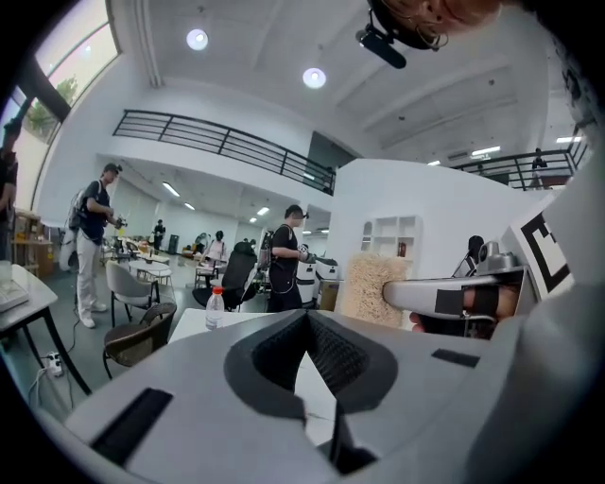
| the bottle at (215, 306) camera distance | 41 cm. |
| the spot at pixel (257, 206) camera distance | 421 cm. |
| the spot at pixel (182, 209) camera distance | 434 cm. |
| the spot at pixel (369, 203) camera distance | 268 cm. |
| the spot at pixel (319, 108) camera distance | 339 cm. |
